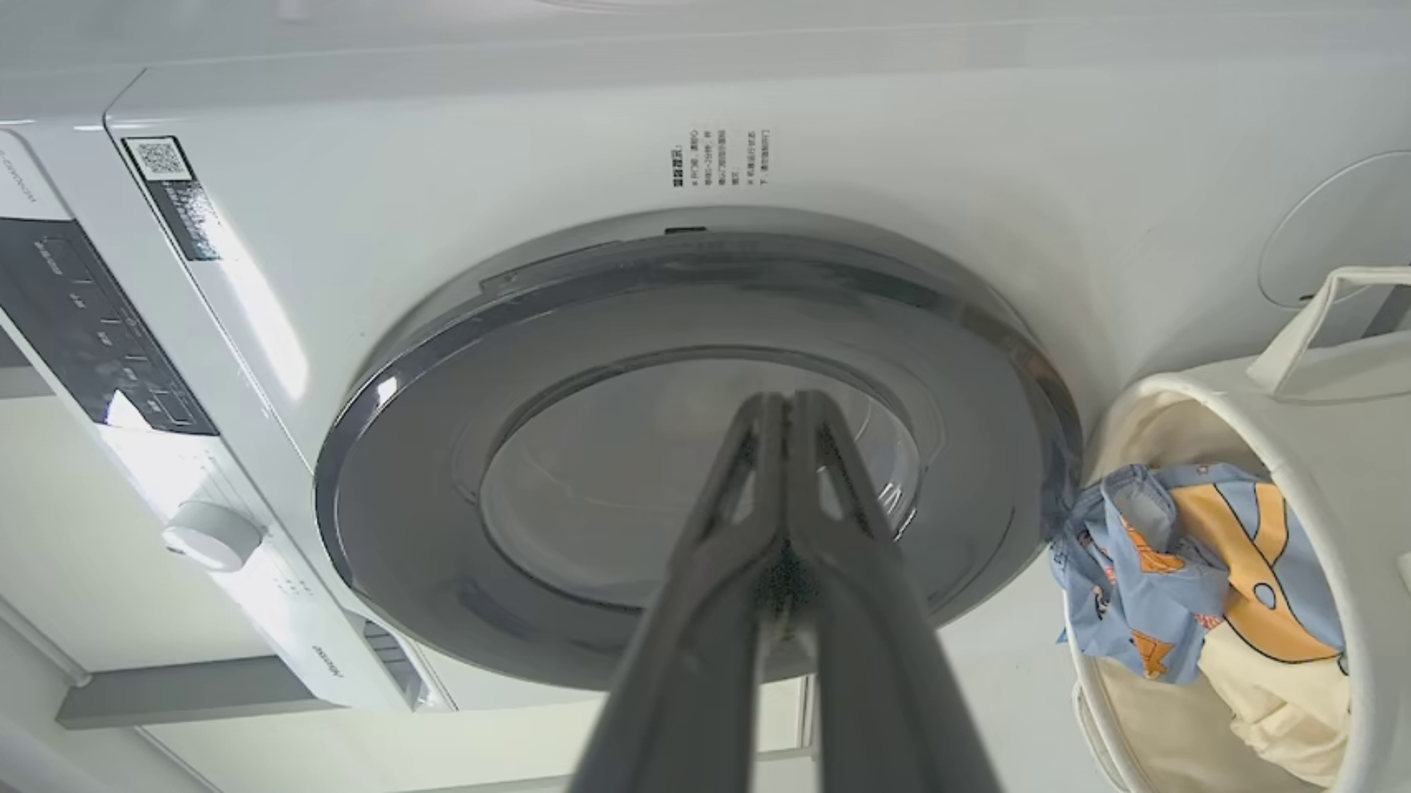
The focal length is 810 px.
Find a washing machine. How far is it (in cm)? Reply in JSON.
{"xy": [483, 156], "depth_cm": 36.8}
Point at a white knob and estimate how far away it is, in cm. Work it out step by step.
Position in the image: (210, 532)
Endpoints: (174, 516), (249, 555)
Apparent size = sqrt((249 - 174)^2 + (555 - 516)^2) = 85 px
Real size: about 5.2 cm
Distance from the camera = focal length * real size / apparent size = 810 * 5.2 / 85 = 49.6 cm
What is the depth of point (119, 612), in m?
1.425
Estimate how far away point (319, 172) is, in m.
0.364
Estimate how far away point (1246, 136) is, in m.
0.415
